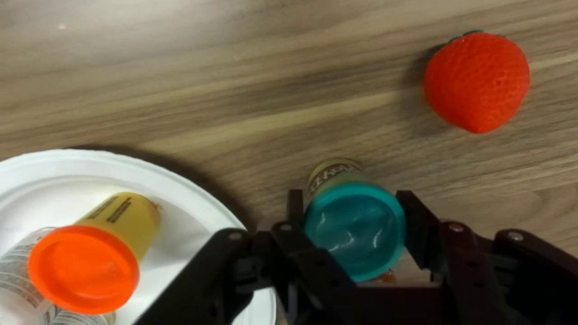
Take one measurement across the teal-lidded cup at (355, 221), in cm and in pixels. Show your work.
Real size ≈ 6.8 cm
Opposite edges: (308, 178), (397, 260)
Apparent size = sqrt((397 - 308)^2 + (260 - 178)^2) = 121 px
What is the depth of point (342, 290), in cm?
8.5
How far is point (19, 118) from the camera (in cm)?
19.2
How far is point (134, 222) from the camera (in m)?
0.185
